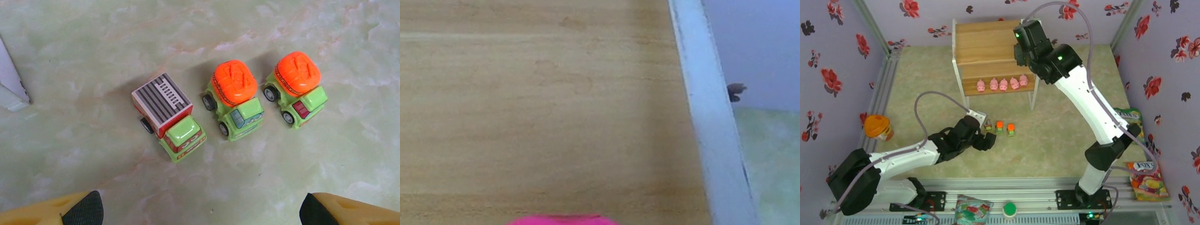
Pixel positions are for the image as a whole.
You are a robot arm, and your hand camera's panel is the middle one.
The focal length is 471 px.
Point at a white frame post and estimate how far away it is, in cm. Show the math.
Location: (707, 130)
Endpoints: (699, 151), (740, 142)
Size in the image = √((740 − 699)² + (151 − 142)²) = 42 px
Physical size ≈ 1.1 cm
Distance from the camera = focal length × physical size ÷ size in the image = 471 × 1.1 ÷ 42 = 12.3 cm
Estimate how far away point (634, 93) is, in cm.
16.9
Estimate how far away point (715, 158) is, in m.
0.125
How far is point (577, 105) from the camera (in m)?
0.165
